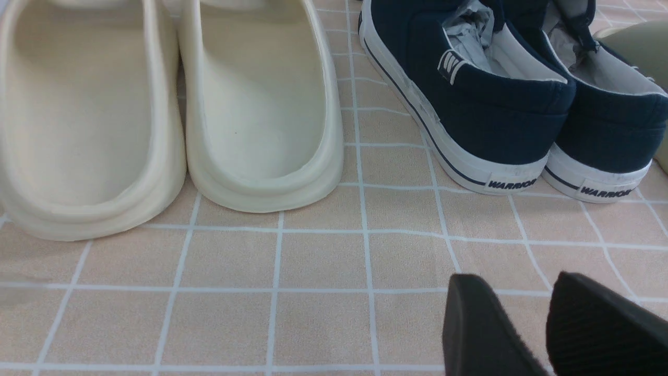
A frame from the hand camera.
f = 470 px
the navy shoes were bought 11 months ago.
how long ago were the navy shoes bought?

11 months ago

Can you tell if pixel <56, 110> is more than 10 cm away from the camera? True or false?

true

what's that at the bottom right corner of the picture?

it's the dark fingers of the gripper.

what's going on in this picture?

a black gripper is over a tan tiled surface with a pair of navy and white shoes and a couple of cream, rounded, hollow items on it.

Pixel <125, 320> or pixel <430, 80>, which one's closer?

pixel <125, 320>

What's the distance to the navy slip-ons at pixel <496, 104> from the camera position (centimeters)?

around 30.7 cm

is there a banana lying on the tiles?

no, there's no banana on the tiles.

